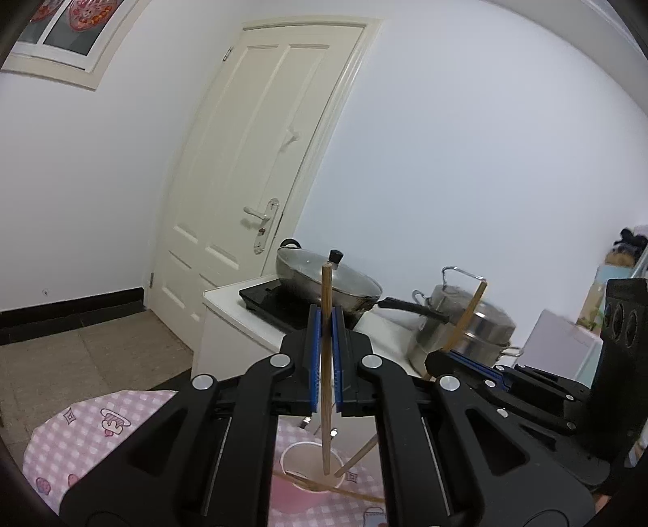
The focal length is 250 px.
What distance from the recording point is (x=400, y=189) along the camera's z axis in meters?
0.88

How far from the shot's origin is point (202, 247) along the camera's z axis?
3.969 feet

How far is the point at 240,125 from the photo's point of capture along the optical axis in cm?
110.6

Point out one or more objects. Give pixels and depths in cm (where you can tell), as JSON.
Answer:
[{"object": "steel pot", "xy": [487, 332], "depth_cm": 48.7}, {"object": "white cup", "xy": [314, 466]}]

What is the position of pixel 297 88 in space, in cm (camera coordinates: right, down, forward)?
(-13.2, -75.4, 99.7)

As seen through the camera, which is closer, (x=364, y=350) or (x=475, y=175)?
(x=364, y=350)

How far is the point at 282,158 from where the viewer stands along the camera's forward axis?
102.7 cm

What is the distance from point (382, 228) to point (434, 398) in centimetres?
87.5

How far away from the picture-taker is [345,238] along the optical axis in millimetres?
959

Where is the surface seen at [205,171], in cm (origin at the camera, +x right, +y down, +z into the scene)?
(-65.1, -42.1, 119.1)

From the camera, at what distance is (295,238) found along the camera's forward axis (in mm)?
1028

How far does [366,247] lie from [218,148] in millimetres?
919

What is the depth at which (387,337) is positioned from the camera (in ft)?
2.48

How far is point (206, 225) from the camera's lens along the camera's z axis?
1.20m

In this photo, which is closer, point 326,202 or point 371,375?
point 371,375

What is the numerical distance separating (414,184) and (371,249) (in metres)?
0.29

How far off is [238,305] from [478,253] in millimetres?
818
